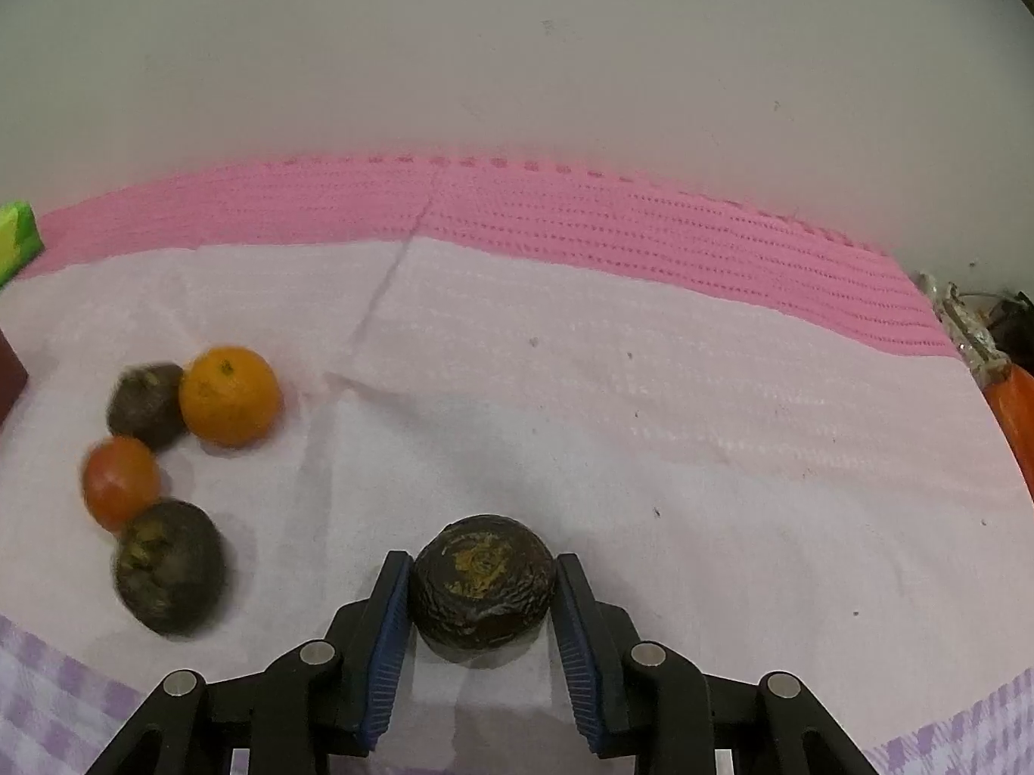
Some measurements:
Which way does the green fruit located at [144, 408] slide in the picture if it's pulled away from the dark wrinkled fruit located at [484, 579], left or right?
Left
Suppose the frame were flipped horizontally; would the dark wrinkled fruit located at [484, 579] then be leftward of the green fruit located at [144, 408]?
Yes
